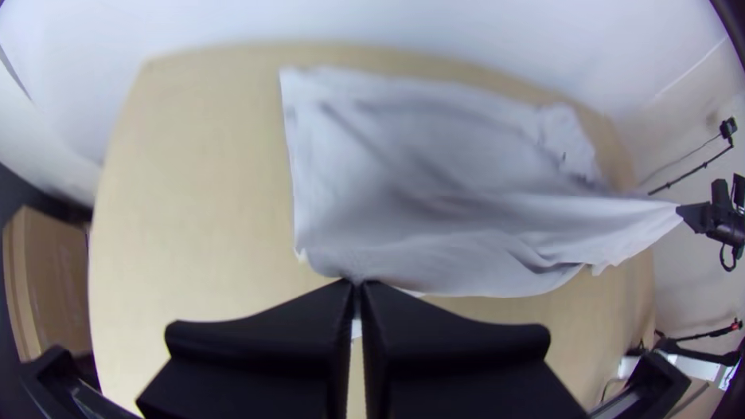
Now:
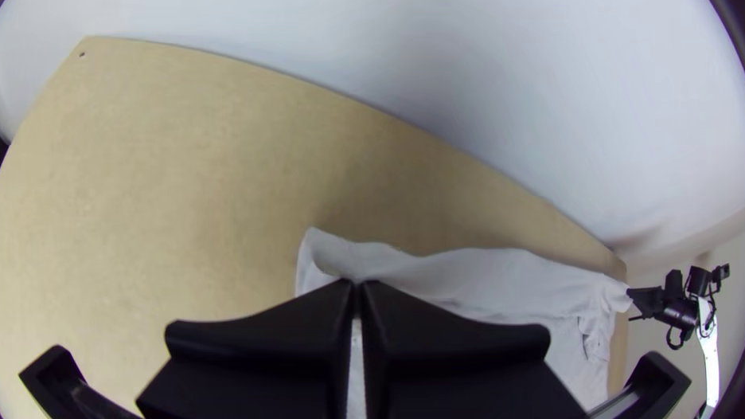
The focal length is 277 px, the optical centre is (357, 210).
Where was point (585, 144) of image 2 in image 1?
[470, 11]
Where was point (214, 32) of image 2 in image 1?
[231, 29]
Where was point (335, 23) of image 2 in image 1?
[288, 5]
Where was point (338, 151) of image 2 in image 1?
[309, 58]
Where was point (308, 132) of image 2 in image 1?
[292, 55]
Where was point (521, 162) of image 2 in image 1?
[435, 39]
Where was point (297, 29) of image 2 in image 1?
[272, 14]
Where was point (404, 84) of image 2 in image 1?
[335, 20]
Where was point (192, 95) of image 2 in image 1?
[232, 57]
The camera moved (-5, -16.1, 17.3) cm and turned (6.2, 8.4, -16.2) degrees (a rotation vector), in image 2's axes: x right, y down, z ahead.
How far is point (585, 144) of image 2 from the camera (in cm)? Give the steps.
Match in image 1: (470, 11)
Lens distortion: too large to triangulate
Depth by eye ≈ 23.3 cm
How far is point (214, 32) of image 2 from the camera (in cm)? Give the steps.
Match in image 1: (231, 29)
Lens distortion: too large to triangulate
Depth by eye ≈ 16.7 cm
